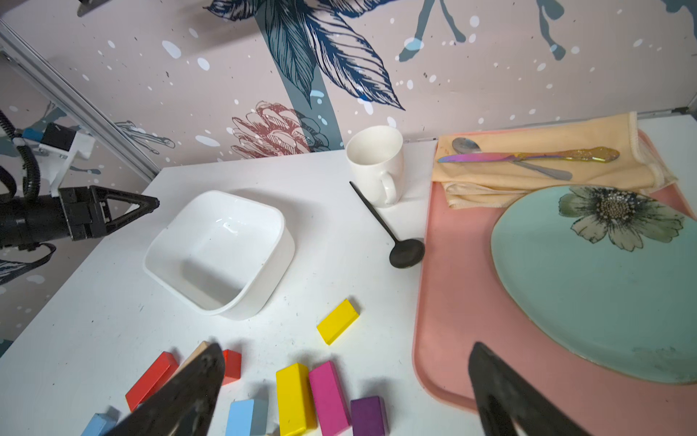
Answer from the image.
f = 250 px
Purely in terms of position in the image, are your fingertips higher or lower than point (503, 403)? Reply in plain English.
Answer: In the image, the fingertips appear higher than point (503, 403).
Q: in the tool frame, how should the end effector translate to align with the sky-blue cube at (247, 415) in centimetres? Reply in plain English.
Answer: Roughly 10.6 cm left and 20.4 cm down.
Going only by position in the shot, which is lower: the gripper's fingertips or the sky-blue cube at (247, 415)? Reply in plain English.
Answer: The sky-blue cube at (247, 415) is lower in the shot.
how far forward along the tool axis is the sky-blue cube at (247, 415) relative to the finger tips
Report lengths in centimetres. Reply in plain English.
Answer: 7.9 cm more.
